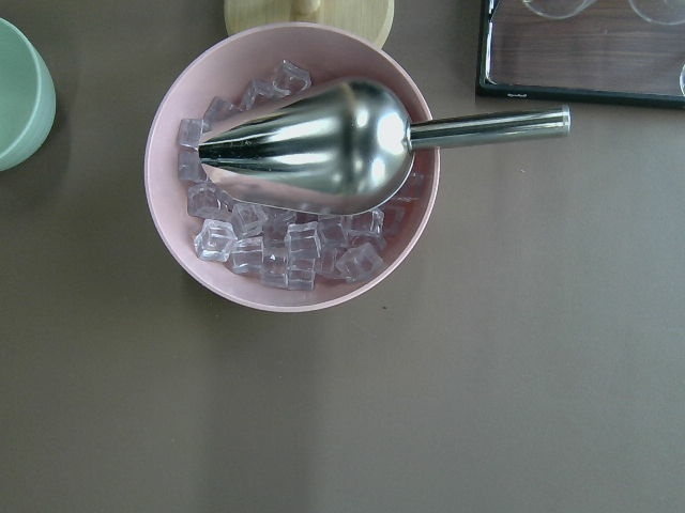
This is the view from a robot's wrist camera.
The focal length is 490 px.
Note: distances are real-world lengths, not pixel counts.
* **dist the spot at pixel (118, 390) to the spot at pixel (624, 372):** 414 mm
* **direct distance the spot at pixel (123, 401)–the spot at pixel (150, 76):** 284 mm
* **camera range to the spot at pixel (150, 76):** 443 mm
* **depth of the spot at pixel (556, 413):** 393 mm
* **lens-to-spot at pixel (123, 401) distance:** 413 mm
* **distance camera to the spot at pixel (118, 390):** 415 mm
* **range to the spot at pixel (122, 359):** 417 mm
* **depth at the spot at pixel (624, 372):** 393 mm
